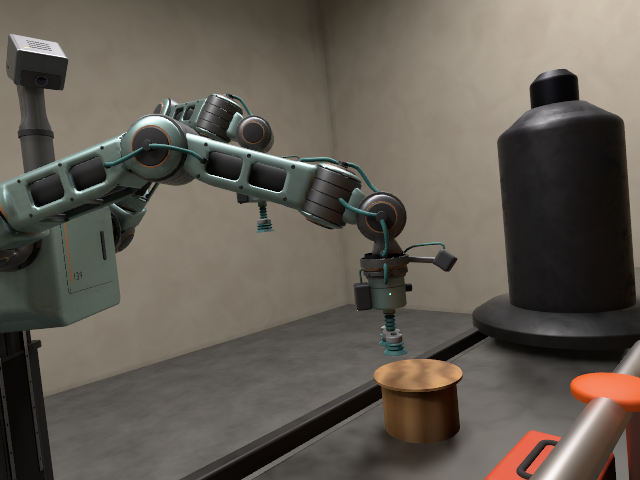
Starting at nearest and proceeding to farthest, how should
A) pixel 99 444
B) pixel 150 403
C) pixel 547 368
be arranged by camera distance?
pixel 547 368 < pixel 99 444 < pixel 150 403

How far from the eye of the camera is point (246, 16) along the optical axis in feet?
16.403

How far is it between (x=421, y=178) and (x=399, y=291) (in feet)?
15.115

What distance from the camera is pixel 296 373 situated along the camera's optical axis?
3.451m

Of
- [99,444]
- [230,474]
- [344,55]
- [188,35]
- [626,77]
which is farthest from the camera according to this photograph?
[344,55]

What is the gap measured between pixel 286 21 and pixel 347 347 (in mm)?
3883

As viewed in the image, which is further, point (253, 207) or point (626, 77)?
point (253, 207)

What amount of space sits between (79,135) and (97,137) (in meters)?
0.141

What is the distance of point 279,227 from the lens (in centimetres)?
521.9

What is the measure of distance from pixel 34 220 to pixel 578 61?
173.84 inches

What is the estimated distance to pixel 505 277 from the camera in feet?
14.801

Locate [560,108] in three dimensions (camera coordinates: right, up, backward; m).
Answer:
(0.514, 0.281, -0.971)

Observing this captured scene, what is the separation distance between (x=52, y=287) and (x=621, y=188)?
1149 mm

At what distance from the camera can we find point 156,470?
7.295 ft

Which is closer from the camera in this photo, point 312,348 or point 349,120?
point 312,348

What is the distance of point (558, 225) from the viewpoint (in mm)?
951

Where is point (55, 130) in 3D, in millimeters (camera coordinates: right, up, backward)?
(-2099, 869, -3603)

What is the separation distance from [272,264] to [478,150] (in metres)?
2.498

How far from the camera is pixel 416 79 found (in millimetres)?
4982

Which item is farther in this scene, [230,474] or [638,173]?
[638,173]

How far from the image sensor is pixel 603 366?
0.841m

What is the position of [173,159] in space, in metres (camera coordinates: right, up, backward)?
(-0.206, 0.113, -0.637)

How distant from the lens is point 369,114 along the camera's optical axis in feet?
17.945
